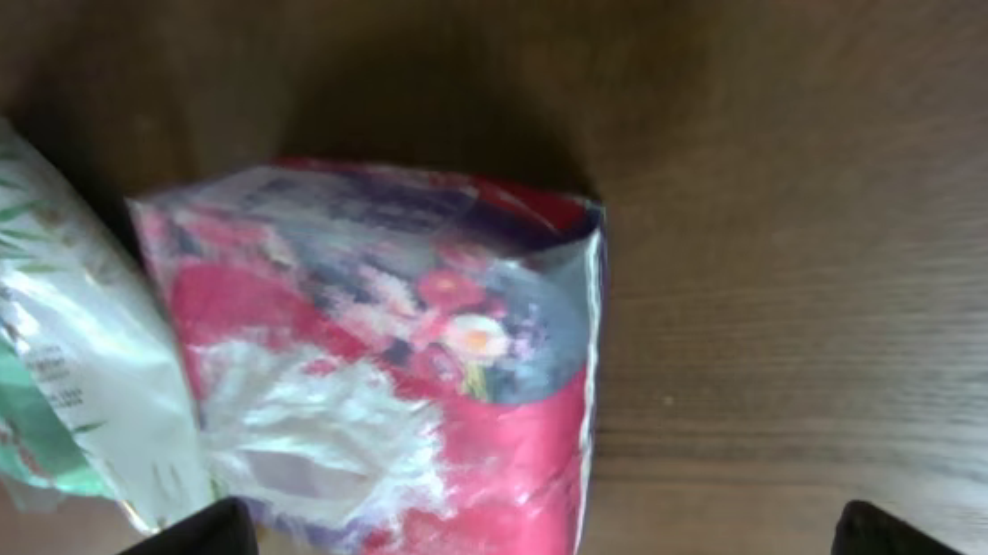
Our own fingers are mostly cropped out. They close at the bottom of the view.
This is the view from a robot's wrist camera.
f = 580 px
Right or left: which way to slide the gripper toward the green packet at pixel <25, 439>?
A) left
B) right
A) left
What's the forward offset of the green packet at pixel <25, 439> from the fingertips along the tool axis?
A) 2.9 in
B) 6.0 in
B) 6.0 in
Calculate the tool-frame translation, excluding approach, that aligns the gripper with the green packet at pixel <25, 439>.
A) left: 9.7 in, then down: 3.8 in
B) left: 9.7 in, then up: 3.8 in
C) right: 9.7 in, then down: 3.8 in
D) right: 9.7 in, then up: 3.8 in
A) left: 9.7 in, then down: 3.8 in
